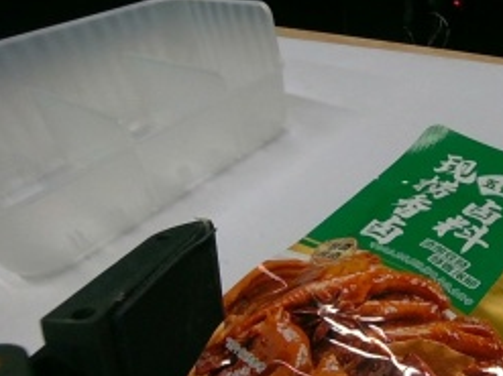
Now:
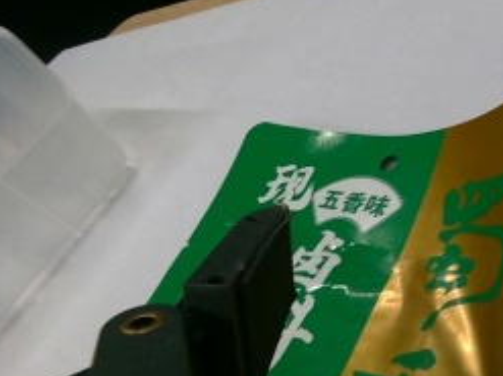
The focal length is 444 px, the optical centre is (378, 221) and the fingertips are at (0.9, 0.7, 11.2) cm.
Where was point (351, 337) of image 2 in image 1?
out of view
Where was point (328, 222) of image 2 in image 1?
[490, 195]
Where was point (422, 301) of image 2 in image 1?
out of view
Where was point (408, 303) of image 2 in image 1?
out of view
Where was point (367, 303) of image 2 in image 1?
out of view
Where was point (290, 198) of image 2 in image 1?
[458, 174]
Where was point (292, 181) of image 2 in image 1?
[460, 166]
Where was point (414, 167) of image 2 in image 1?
out of view
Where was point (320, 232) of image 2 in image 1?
[484, 199]
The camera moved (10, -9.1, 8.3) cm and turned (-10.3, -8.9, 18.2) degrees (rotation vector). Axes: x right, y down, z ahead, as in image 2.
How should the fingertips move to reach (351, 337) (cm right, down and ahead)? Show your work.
Same point in image 1: out of view, so can't triangulate
Depth by eye ≈ 13.7 cm
Right of the camera = (x − centre x) × depth / focal length = (351 − 378) × 13.7 / 444 = -0.8 cm
Down from the camera = (y − centre y) × depth / focal length = (337 − 221) × 13.7 / 444 = 3.6 cm
From the fingertips = (right, down, depth) − fingertips = (-0.8, 3.6, 13.7) − (0.9, 0.7, 11.2) = (-1.7, 2.9, 2.5) cm
Between the fingers? no
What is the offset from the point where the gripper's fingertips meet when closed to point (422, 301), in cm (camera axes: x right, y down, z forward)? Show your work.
Same point in image 1: out of view, so can't triangulate
Depth by eye ≈ 11.5 cm
Right of the camera = (x − centre x) × depth / focal length = (422 − 378) × 11.5 / 444 = 1.1 cm
Down from the camera = (y − centre y) × depth / focal length = (301 − 221) × 11.5 / 444 = 2.1 cm
From the fingertips = (right, down, depth) − fingertips = (1.1, 2.1, 11.5) − (0.9, 0.7, 11.2) = (0.2, 1.4, 0.3) cm
Between the fingers? maybe
